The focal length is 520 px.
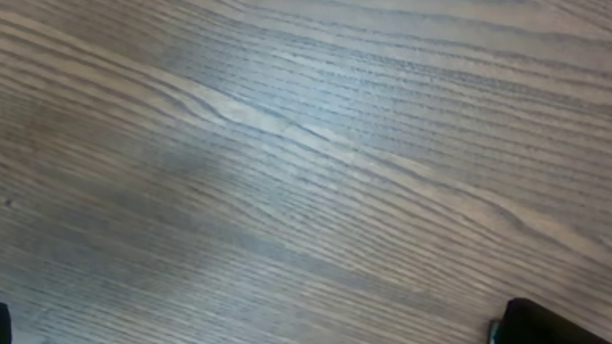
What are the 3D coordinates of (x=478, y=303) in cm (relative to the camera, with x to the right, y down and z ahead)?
(10.5, 8.1, 33.8)

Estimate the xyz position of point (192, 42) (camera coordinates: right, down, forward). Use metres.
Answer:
(-0.063, -0.072, 0.278)

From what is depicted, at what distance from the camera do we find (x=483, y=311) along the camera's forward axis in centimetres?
34.0

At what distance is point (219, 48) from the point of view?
282mm

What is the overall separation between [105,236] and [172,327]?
2.55 inches

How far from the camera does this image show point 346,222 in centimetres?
31.2

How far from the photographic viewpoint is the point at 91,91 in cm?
26.8

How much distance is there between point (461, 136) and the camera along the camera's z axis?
1.060 ft

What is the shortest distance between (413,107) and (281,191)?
0.306 feet

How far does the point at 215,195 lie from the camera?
0.955 feet

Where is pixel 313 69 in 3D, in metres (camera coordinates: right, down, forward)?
(0.003, -0.059, 0.296)

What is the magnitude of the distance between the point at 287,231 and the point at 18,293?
15.3cm

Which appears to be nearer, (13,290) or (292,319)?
(13,290)

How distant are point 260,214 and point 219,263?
0.037m

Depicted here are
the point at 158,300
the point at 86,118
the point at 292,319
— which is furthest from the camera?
the point at 292,319

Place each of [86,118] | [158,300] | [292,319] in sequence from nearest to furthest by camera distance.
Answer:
[86,118], [158,300], [292,319]

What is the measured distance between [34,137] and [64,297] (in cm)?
9.0

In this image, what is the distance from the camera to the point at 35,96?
0.261 m

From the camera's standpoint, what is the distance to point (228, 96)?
286mm

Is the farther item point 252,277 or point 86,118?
point 252,277

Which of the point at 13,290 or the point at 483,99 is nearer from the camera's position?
the point at 13,290

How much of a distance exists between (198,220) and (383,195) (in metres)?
0.110

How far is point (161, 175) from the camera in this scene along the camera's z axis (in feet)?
0.926
